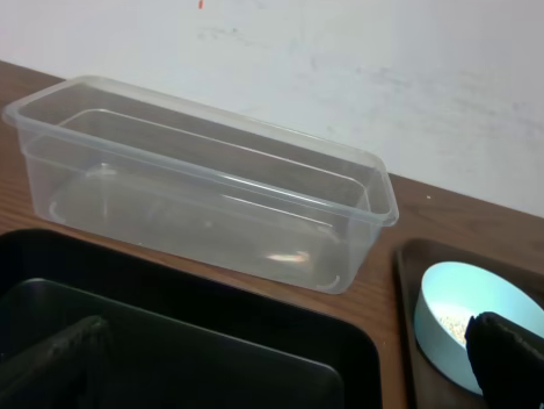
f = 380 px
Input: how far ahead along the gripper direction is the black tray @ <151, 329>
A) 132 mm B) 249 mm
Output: A
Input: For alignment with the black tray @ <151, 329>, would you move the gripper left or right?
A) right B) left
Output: B
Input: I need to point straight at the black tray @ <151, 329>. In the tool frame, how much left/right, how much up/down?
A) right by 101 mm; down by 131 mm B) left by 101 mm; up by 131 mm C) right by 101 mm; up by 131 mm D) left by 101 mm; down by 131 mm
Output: D
